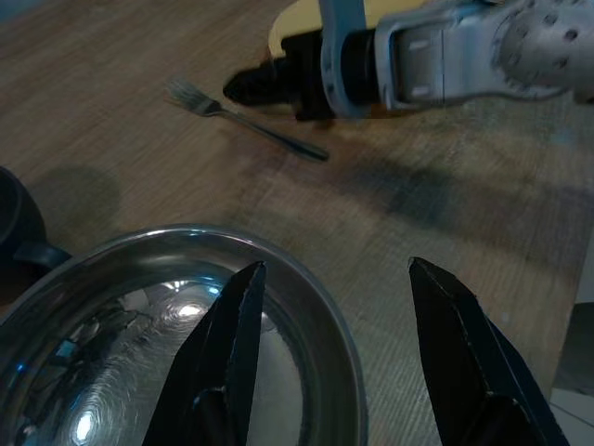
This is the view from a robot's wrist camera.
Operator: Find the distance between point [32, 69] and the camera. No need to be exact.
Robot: Depth: 40 centimeters.
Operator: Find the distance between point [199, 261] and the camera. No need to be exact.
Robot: Depth: 21 centimeters.
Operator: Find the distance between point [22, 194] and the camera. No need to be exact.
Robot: Depth: 22 centimeters.
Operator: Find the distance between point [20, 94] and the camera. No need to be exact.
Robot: Depth: 38 centimeters.
